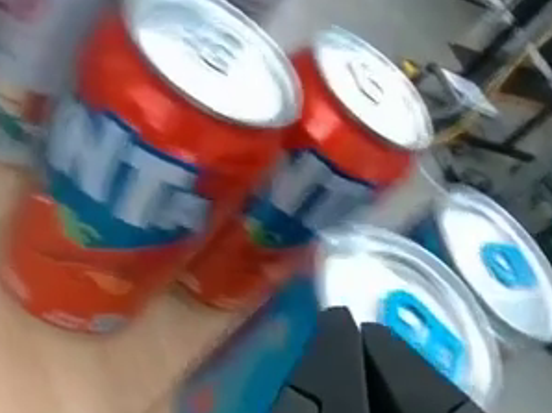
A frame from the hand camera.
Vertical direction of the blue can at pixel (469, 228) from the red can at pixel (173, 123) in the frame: down
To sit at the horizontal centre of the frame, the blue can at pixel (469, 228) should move left.
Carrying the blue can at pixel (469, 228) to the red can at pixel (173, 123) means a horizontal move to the left in the frame.
